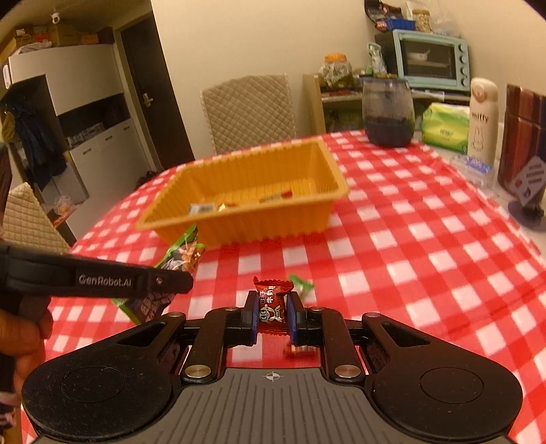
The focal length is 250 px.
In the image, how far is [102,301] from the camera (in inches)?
12.00

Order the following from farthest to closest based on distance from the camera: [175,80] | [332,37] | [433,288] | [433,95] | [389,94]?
[175,80] > [332,37] > [433,95] > [389,94] > [433,288]

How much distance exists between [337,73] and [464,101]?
28.62 inches

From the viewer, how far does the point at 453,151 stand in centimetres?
47.9

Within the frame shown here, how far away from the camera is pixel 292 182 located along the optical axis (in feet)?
1.505

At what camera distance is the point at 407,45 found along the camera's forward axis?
83.5cm

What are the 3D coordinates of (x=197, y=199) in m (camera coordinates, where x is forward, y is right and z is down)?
(0.475, -0.146, -0.070)

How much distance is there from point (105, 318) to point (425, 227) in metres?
0.445

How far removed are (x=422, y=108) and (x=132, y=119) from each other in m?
3.144

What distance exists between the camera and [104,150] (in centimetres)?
217.0

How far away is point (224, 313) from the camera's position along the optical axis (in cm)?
9.3

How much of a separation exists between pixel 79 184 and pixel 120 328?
7.573 feet

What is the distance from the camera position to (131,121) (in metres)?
2.633

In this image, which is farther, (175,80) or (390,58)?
(175,80)

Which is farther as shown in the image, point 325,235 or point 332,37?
point 332,37

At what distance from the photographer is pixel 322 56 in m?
1.146

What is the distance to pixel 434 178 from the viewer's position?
0.379 m

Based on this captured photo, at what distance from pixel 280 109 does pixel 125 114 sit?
101.42 inches

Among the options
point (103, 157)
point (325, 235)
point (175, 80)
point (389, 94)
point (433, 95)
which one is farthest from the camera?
point (103, 157)

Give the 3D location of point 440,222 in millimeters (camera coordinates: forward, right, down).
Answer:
(297, 232, -19)

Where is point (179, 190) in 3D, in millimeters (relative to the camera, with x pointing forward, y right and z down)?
(430, -166, -81)

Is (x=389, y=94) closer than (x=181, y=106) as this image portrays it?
Yes

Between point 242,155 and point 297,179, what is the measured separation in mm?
111
